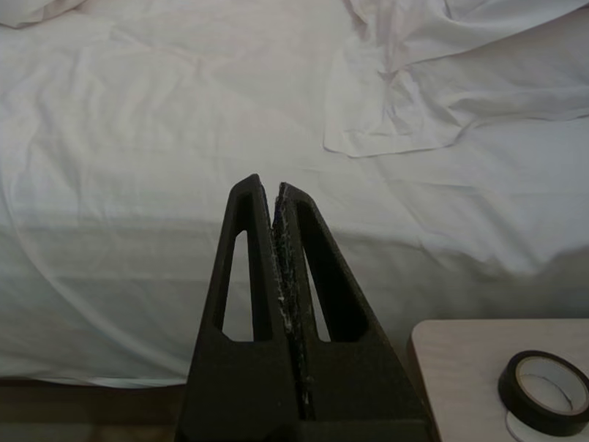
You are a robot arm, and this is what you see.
- what depth is point x=132, y=94 at
Tell me briefly.
- Close to 485 millimeters.
- Locate the tape roll and estimate the distance from the camera (millimetres).
- x=549, y=393, 351 millimeters
- Need depth of point x=400, y=135 from the camera. Tell me briefly.
- Looks like 444 millimeters.
